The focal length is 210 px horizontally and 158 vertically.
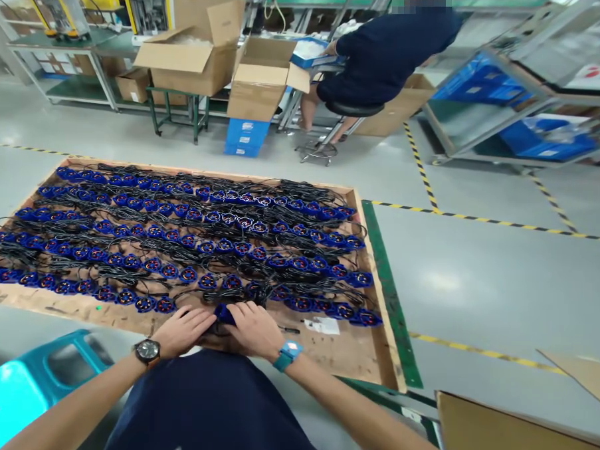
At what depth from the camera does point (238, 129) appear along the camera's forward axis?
1788mm

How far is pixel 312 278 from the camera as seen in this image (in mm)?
690

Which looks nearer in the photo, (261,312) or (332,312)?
(261,312)

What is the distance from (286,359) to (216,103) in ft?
8.89

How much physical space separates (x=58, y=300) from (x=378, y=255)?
0.99 m

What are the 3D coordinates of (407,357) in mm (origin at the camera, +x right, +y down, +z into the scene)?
(239, 447, 732)

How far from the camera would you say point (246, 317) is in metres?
0.44

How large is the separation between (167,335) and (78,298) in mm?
294

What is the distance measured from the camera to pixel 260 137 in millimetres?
1876

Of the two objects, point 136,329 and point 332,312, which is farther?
point 332,312

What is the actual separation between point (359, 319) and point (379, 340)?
0.240ft

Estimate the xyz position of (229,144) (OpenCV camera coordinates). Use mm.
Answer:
(-612, -1026, 1933)

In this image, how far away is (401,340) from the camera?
75.7cm

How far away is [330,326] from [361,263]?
0.809 ft

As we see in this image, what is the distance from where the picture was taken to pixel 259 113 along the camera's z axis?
1.63 metres

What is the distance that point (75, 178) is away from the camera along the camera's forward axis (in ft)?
1.63

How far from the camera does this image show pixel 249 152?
6.807 ft

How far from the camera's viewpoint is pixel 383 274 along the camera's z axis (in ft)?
2.81

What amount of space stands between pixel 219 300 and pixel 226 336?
10.1cm

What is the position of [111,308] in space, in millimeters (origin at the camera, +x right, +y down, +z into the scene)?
(-449, 292, 397)
